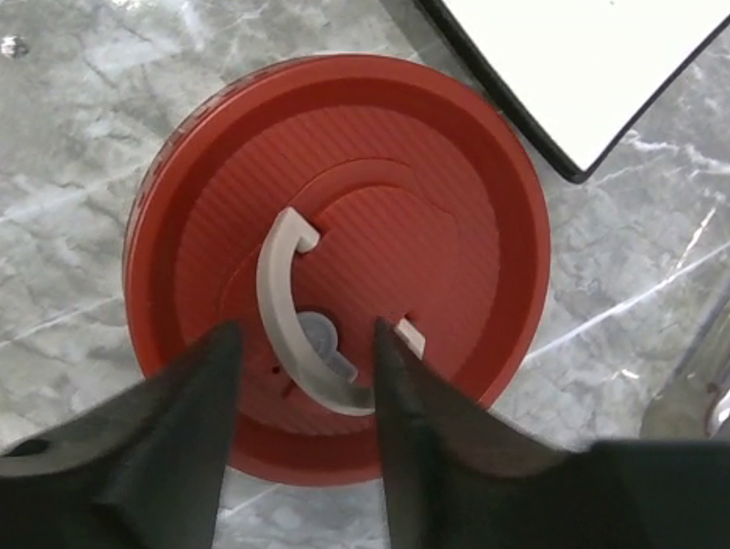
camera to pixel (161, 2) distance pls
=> roughly 5.6 inches
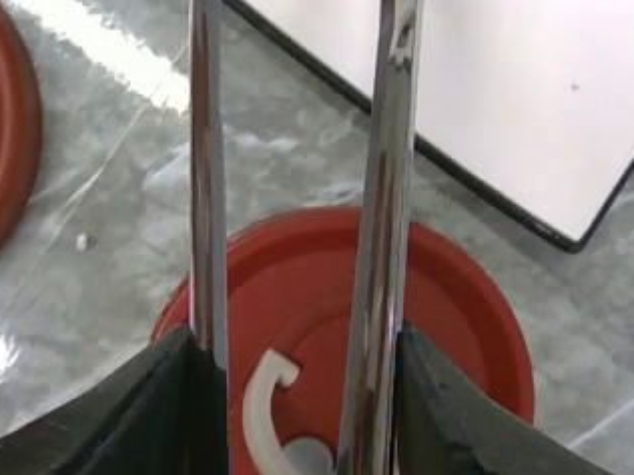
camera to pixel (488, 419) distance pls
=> roughly 3.8 inches
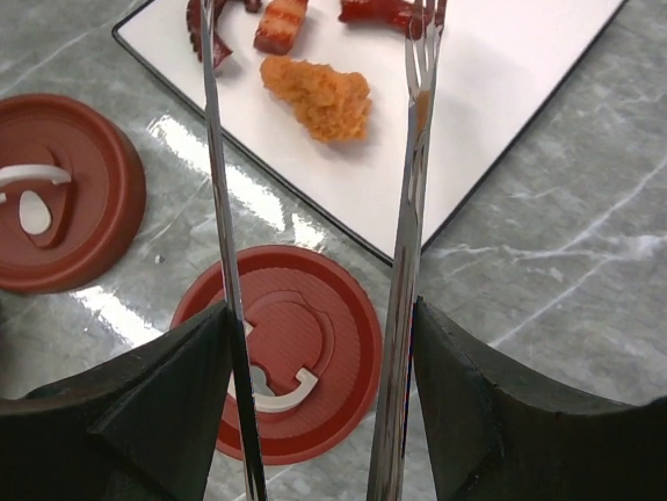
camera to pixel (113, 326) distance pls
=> roughly 10.3 inches
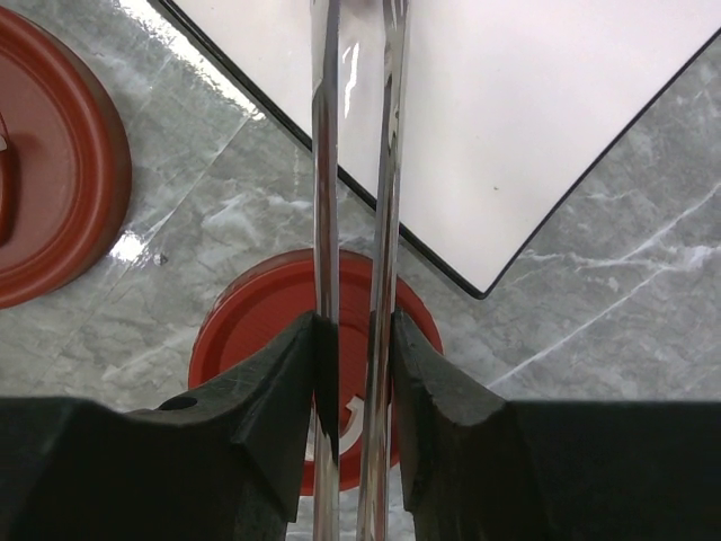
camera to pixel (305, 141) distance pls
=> roughly 7.0 inches
